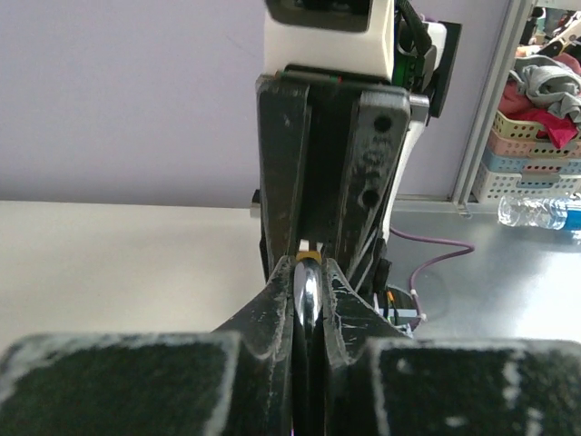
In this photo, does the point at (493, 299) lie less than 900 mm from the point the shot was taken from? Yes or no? Yes.
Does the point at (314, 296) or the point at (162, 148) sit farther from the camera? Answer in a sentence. That's the point at (162, 148).
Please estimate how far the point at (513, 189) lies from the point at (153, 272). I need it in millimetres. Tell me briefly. 686 mm
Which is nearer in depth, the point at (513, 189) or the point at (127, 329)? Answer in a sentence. Pretty sure it's the point at (127, 329).
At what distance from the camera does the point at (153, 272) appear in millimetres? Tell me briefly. About 642 mm.
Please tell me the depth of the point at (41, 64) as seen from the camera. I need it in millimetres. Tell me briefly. About 688 mm.
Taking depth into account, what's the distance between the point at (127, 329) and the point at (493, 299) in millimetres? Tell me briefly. Around 544 mm.
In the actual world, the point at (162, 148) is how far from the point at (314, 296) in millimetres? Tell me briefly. 728 mm
